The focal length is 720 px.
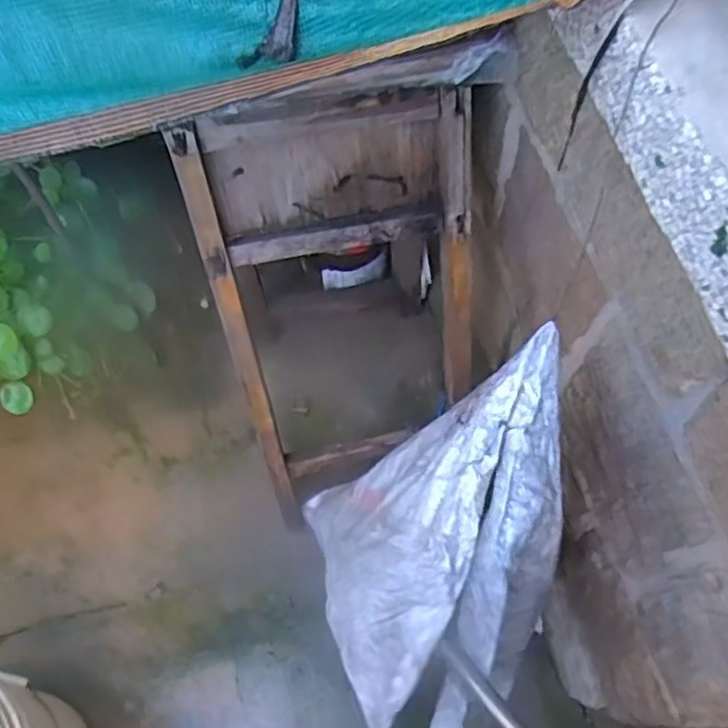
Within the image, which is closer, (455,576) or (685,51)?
(685,51)

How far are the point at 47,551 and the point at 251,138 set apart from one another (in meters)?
0.888

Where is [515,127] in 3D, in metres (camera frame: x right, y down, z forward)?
(0.207, -0.323, 0.986)

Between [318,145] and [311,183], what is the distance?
0.180ft

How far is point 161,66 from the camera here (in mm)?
647

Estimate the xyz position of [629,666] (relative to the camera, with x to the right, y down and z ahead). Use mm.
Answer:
(374, 427, 1019)

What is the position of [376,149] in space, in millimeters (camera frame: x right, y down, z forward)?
(16, -277, 931)

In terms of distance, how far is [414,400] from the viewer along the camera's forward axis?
151.8cm

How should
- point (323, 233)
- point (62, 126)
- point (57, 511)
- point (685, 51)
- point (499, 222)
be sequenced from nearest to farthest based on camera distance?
point (685, 51), point (62, 126), point (323, 233), point (499, 222), point (57, 511)

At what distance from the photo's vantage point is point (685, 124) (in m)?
0.490

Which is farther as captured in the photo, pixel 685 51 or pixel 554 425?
pixel 554 425

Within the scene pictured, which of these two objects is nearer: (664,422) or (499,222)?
(664,422)

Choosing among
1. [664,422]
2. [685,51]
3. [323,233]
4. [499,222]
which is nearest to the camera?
[685,51]

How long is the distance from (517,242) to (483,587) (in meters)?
0.584

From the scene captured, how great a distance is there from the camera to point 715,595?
0.716 meters

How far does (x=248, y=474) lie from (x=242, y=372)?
1.306ft

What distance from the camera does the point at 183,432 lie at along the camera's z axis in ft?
4.679

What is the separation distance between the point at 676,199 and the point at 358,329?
0.983m

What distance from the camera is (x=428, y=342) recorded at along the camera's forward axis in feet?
5.021

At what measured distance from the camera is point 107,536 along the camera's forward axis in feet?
4.434

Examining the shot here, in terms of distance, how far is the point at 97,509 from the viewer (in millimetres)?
1372

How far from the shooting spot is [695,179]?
48.7 centimetres

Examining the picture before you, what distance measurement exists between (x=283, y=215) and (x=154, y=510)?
69.6 centimetres
